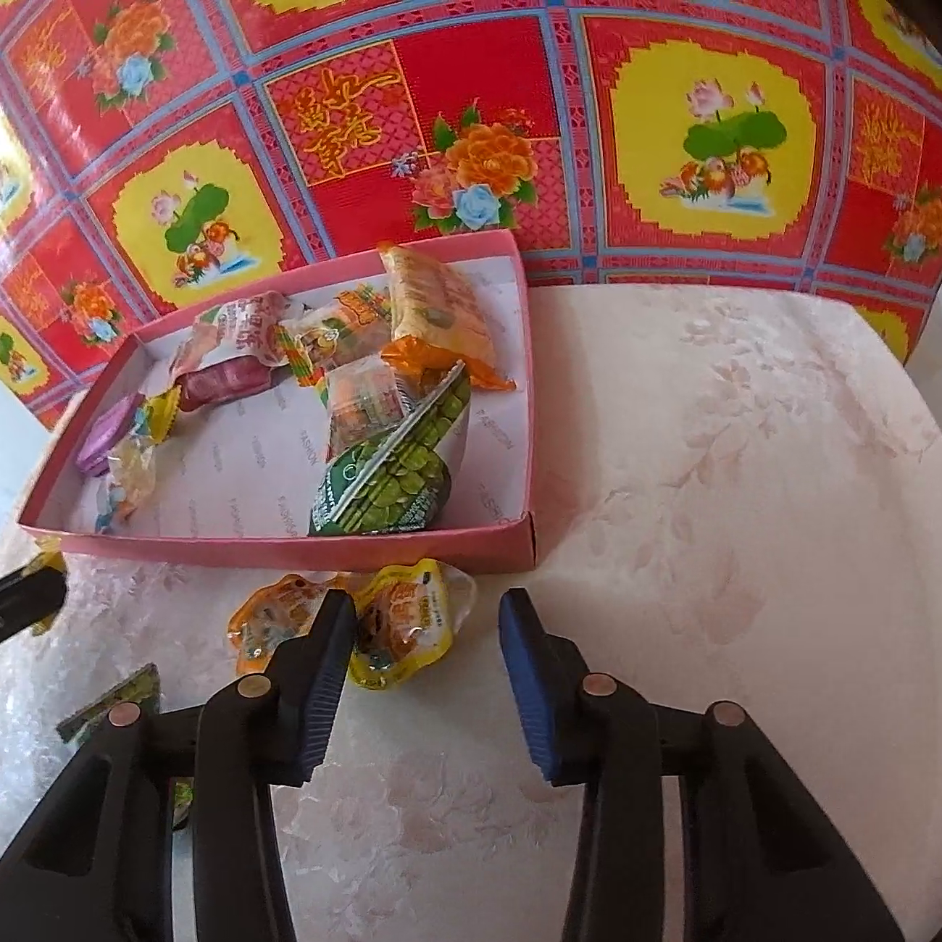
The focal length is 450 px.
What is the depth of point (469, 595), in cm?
11.6
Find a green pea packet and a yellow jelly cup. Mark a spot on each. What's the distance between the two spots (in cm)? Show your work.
Green pea packet: at (392, 472), depth ~ 11.1 cm
Yellow jelly cup: at (403, 624), depth ~ 11.0 cm
Gap in the image plane ~ 3.9 cm
Depth gap = 11.1 - 11.0 = 0.1 cm
Straight-line distance = sqrt(gap in the image plane**2 + depth gap**2) = sqrt(3.9**2 + 0.1**2) = 3.9 cm
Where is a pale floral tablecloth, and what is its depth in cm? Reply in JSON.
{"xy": [718, 508], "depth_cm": 12.5}
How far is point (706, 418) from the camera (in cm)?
14.4
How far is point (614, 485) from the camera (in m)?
0.141
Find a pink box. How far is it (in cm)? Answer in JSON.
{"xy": [298, 555], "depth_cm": 13.1}
